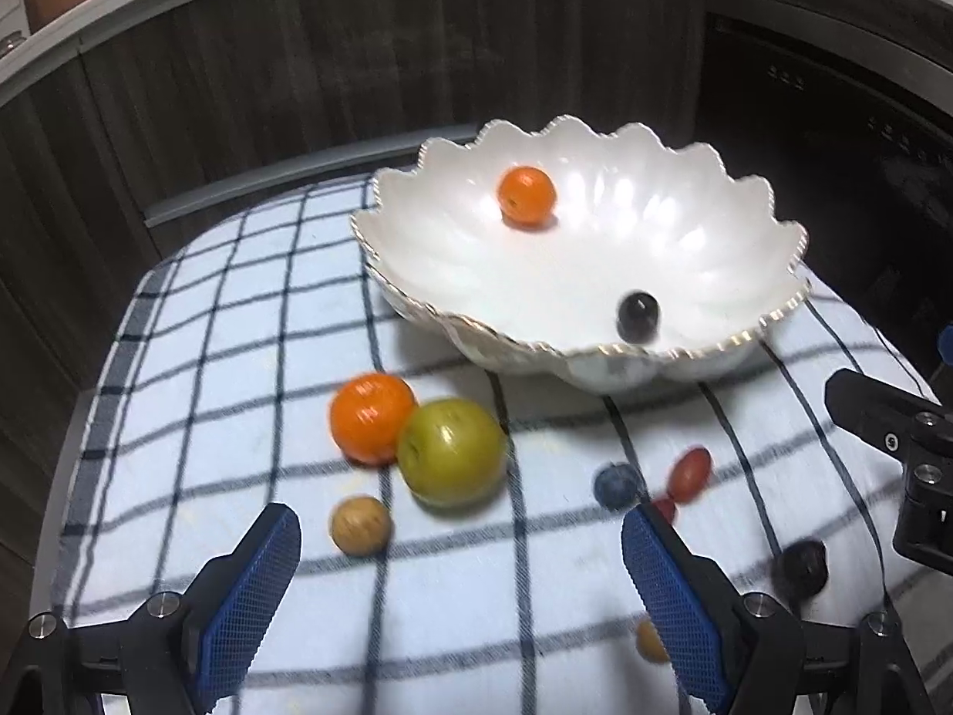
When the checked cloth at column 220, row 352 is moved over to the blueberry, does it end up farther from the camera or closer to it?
closer
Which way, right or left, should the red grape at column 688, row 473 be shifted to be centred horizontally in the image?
left
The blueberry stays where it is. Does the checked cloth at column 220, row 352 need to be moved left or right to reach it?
right
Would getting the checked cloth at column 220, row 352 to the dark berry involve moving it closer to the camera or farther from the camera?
closer
